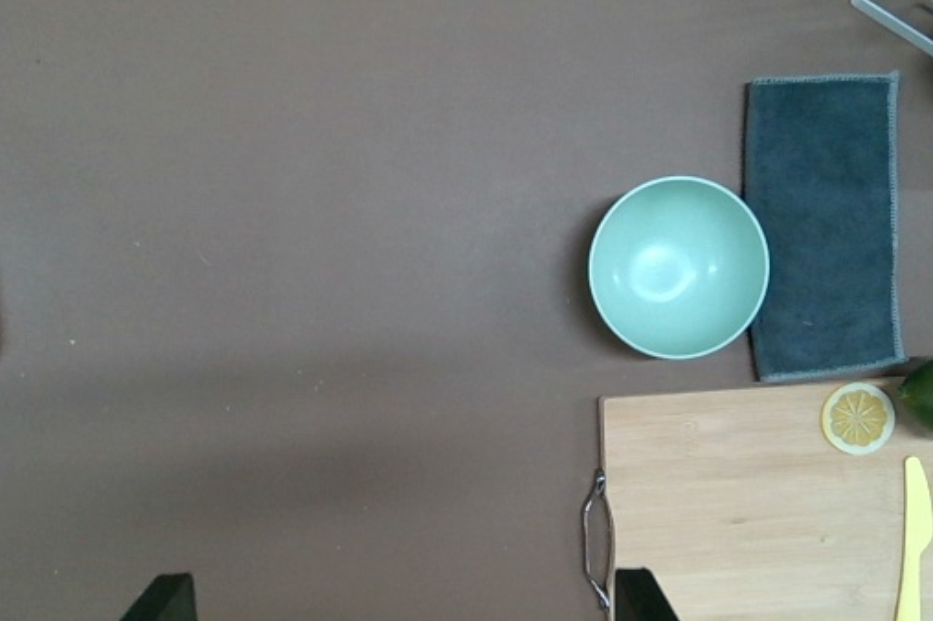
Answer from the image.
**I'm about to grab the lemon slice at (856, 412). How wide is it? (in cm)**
5.8 cm

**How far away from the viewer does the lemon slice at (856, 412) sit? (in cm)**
56.3 cm

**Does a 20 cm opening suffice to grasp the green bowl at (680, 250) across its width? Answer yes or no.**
yes

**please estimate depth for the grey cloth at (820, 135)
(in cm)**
55.9 cm

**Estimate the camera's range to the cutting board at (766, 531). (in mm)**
570 mm

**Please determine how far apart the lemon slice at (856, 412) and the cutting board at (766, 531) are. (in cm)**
11.9 cm

